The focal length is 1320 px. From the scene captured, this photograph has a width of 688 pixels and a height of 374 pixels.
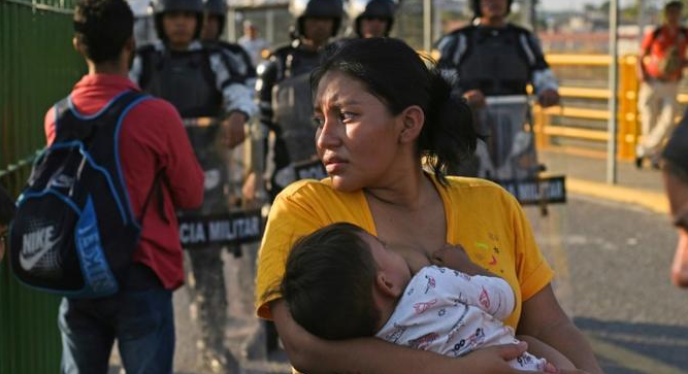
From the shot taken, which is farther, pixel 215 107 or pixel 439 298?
pixel 215 107

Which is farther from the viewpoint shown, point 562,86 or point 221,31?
point 562,86

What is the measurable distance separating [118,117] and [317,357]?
77.7 inches

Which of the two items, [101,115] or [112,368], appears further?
[112,368]

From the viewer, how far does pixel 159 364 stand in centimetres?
468

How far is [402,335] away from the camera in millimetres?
2634

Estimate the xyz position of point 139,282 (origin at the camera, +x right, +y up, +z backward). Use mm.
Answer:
(-705, -331, -4564)

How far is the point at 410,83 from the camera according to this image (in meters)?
3.05

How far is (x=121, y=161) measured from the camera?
4.41 meters

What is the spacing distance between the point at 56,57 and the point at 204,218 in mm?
1085

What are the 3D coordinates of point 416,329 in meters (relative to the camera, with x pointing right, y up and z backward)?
(0.14, -0.28, -2.62)

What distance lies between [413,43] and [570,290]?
11859 mm

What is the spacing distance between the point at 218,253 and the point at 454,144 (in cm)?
371

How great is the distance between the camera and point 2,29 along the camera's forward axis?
440cm

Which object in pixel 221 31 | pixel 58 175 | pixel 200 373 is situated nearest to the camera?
pixel 58 175

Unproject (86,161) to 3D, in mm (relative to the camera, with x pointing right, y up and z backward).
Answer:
(-846, 85, -4331)

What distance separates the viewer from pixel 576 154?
18.1m

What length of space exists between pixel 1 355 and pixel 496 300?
201 cm

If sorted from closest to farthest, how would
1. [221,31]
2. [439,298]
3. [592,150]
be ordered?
[439,298], [221,31], [592,150]

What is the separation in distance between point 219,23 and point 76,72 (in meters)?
1.26

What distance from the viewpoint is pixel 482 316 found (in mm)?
2644

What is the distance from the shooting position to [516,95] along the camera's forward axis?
7.88m

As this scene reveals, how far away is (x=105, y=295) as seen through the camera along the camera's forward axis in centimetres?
440
